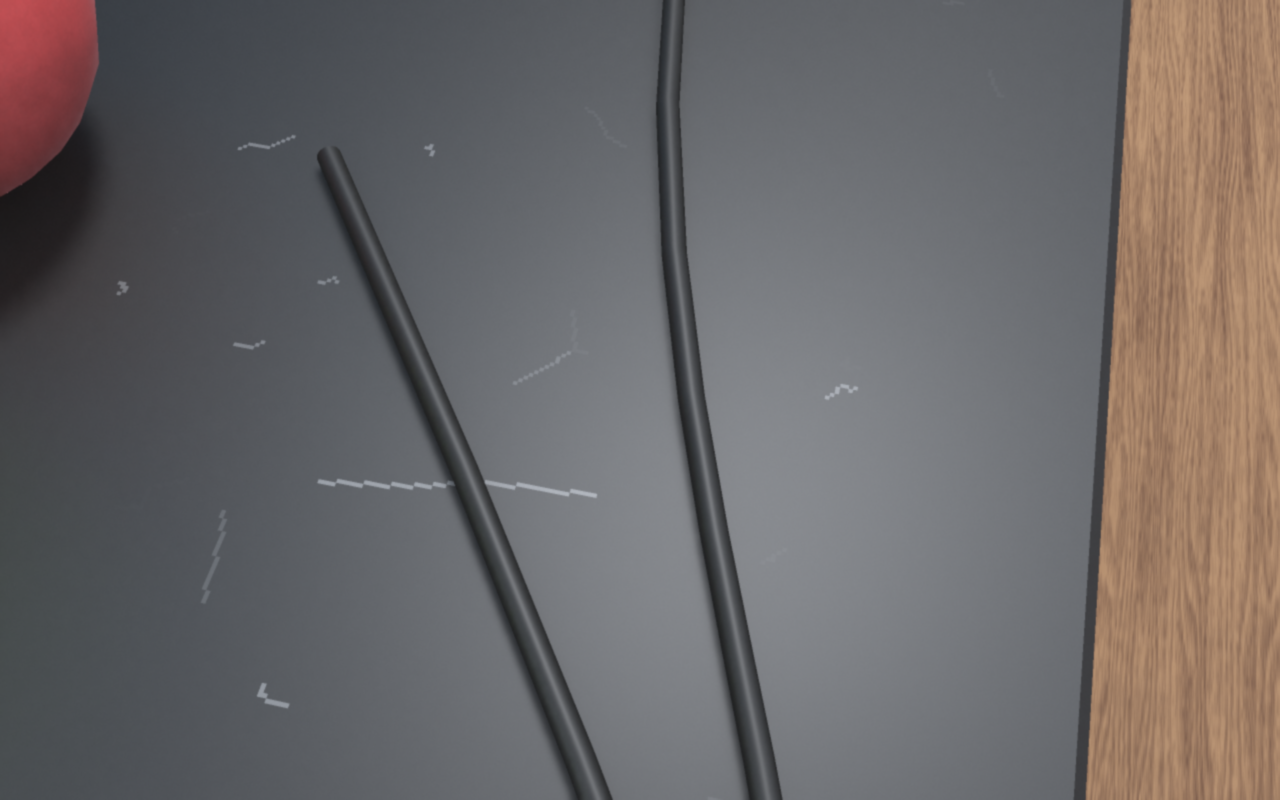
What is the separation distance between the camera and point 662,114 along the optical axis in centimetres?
24.8

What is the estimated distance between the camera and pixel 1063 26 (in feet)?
0.87

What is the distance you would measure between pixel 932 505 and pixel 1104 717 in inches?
30.92

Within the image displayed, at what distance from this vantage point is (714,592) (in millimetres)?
199

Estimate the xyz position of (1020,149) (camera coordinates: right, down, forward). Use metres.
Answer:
(0.065, -0.043, 0.249)

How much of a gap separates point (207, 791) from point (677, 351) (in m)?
0.09

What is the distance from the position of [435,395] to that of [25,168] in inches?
2.92

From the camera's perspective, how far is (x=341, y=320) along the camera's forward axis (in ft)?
0.75

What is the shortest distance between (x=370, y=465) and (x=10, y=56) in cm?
7.8

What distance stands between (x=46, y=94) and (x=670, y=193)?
97 mm

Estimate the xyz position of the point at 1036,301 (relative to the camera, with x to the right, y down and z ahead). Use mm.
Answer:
(63, -16, 231)

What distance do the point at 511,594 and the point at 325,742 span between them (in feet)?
0.10

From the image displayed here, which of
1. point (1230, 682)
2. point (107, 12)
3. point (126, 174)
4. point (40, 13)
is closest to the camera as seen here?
point (40, 13)

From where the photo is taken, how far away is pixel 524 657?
0.19 m

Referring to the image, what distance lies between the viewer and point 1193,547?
99.7 cm

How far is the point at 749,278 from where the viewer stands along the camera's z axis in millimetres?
233

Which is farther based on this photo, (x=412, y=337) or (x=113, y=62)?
(x=113, y=62)

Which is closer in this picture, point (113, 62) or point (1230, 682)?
point (113, 62)

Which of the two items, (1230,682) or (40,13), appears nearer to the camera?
(40,13)

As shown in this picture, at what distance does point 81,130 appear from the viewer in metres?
0.25

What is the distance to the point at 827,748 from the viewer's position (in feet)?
0.62

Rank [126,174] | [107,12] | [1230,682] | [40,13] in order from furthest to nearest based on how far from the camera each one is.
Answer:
[1230,682]
[107,12]
[126,174]
[40,13]

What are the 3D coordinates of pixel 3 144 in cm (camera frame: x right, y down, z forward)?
(-9.4, -3.8, 21.6)
